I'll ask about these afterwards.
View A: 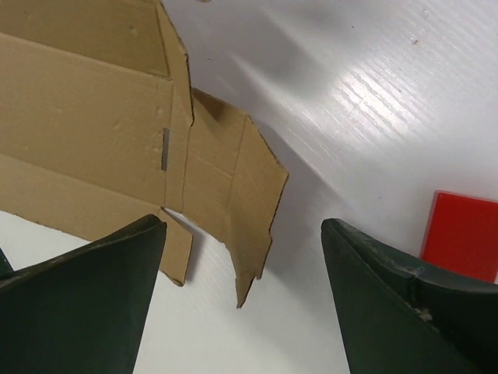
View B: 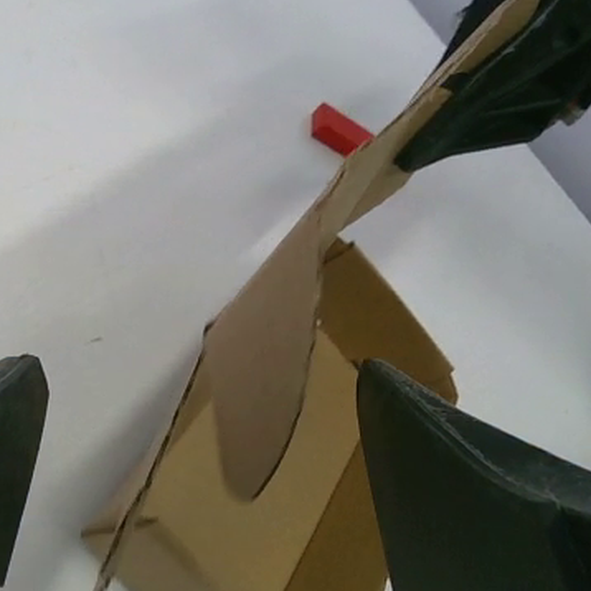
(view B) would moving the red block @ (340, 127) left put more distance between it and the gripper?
Nope.
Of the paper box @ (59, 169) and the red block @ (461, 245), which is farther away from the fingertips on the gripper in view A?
The paper box.
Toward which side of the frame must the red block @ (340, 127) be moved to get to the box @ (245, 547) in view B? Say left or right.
Left.
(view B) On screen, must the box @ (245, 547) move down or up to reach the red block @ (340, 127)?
Up.
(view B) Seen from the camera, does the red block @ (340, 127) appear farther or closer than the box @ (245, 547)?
Farther.
